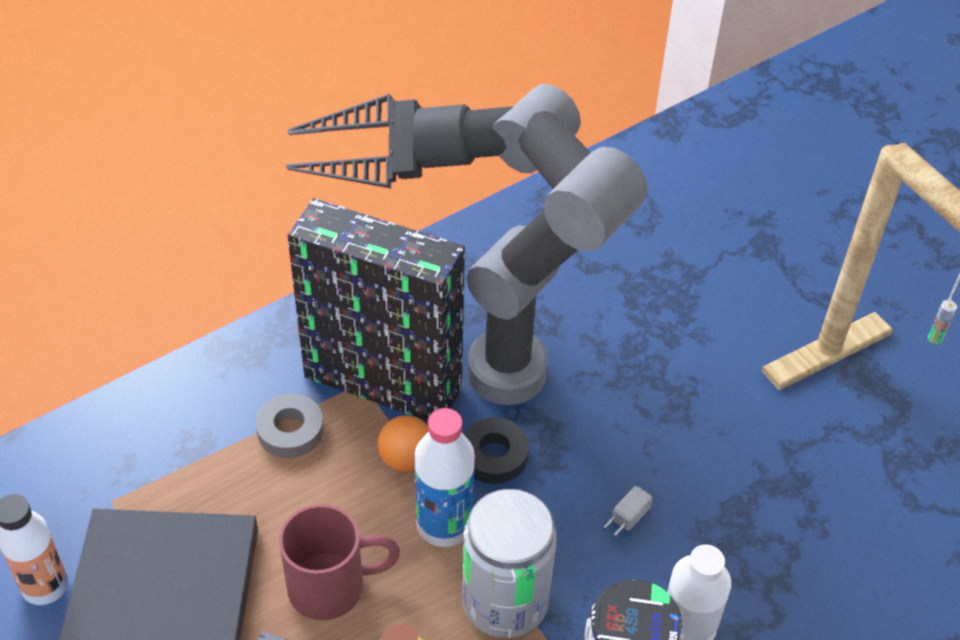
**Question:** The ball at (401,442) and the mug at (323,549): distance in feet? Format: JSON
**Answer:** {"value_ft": 0.4}

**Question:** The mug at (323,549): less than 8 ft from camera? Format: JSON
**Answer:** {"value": true}

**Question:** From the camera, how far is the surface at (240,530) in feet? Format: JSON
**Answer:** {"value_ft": 4.3}

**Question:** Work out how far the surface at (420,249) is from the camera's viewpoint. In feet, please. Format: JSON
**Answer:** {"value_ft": 4.3}

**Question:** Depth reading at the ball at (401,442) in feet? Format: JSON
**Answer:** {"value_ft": 4.5}

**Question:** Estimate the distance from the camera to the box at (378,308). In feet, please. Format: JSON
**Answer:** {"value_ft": 4.4}

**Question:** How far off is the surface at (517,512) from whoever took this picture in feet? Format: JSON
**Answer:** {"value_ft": 4.0}

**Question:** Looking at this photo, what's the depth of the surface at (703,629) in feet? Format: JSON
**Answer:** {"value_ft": 4.1}

